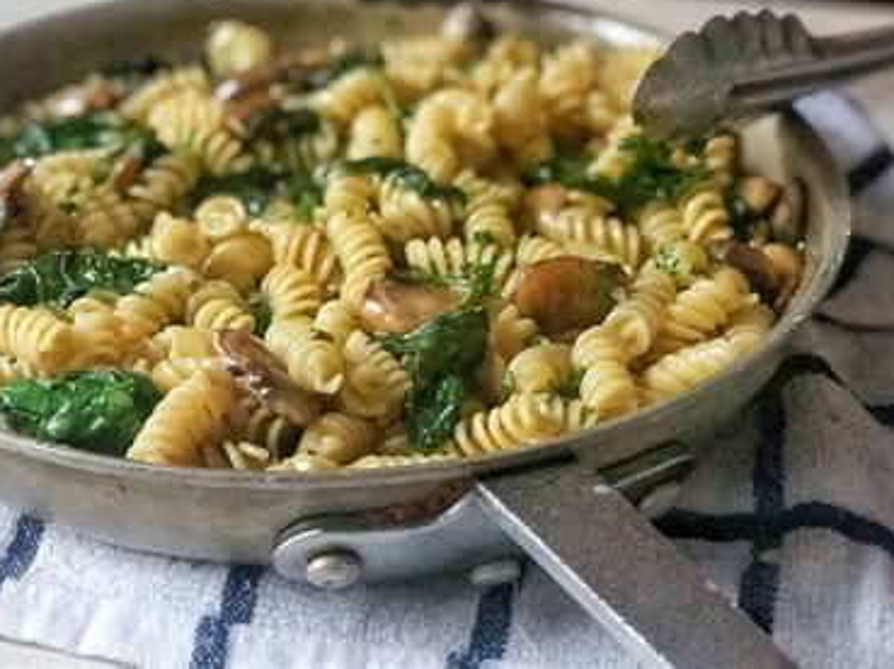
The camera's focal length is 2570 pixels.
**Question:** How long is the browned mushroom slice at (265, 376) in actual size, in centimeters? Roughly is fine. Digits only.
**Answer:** 3

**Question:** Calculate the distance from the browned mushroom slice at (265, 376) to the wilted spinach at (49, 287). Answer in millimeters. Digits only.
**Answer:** 94

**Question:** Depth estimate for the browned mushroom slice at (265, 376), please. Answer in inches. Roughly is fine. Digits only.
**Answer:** 26

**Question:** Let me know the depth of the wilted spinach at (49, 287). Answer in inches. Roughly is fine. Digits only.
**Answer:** 29

